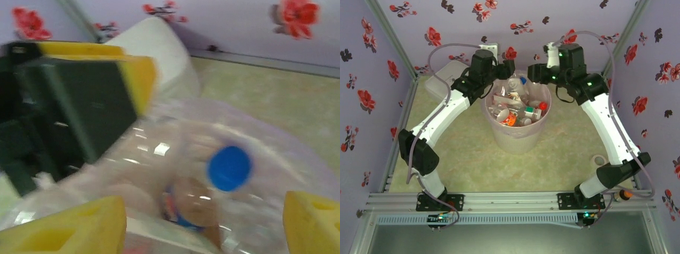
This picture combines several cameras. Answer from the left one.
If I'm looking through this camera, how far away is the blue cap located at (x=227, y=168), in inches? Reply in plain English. I'd say 8.1 inches.
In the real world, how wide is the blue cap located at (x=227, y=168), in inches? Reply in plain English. roughly 1.3 inches
